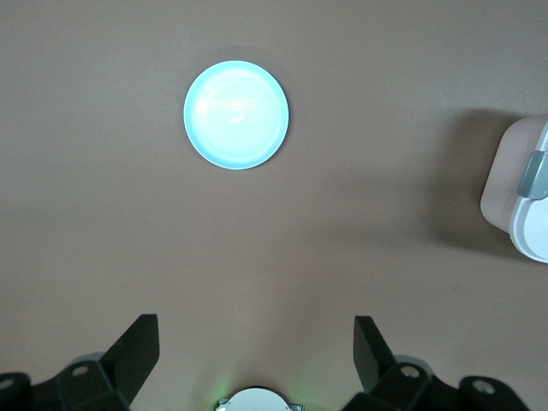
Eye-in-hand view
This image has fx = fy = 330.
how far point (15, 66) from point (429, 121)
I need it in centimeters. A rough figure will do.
74 centimetres

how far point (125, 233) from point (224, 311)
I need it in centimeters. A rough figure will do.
25 centimetres

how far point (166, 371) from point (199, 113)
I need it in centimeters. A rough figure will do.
55 centimetres

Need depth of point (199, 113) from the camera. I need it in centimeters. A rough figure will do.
58 centimetres

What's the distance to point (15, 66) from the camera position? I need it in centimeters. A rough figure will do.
59 centimetres

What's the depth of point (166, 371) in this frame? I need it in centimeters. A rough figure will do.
72 centimetres

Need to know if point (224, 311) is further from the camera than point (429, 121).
yes

